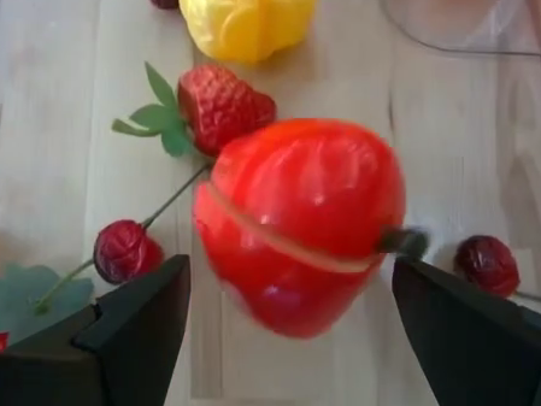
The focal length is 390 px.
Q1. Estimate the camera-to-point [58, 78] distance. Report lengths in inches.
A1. 6.5

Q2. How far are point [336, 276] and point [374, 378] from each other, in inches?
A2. 2.3

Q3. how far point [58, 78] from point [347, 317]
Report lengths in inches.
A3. 6.1

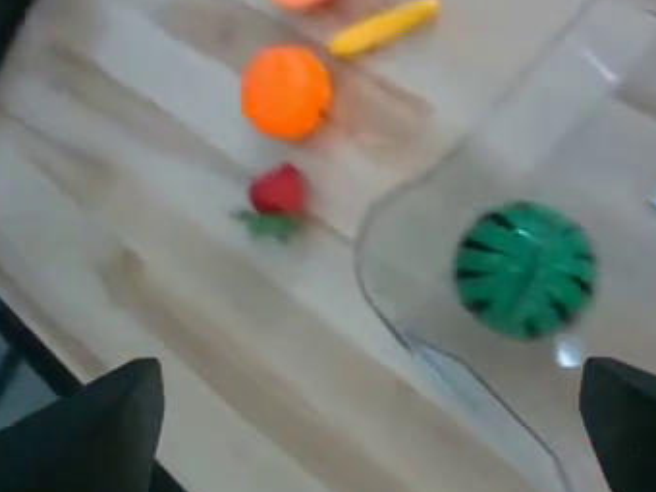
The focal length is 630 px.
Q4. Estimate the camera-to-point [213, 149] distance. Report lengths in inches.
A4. 16.0

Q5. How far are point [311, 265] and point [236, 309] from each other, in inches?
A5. 2.2

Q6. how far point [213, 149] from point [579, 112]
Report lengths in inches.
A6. 8.6

